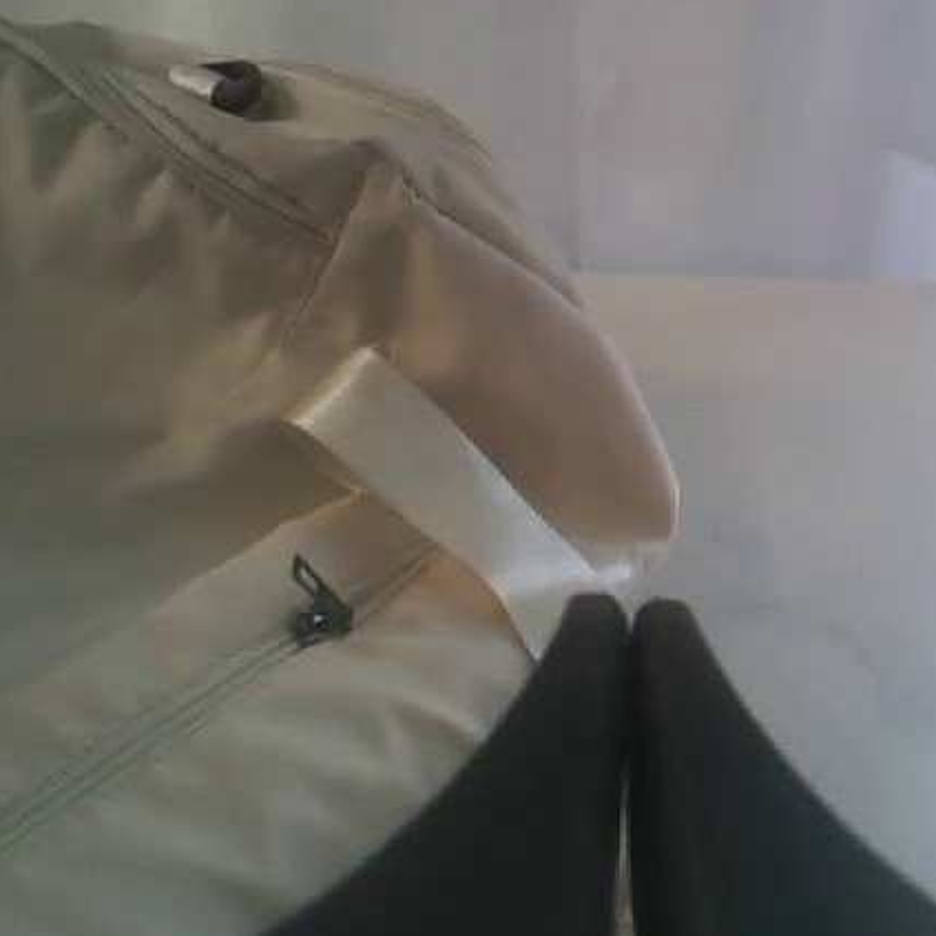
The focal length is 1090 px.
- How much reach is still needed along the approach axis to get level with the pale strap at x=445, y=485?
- 8.0 inches
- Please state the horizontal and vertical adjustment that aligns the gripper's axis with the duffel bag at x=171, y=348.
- Left: 6.0 inches; down: 1.8 inches
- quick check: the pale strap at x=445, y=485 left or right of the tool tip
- Left
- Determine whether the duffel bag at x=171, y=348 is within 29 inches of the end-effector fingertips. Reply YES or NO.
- YES
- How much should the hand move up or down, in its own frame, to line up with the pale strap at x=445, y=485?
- Down: 2.9 inches
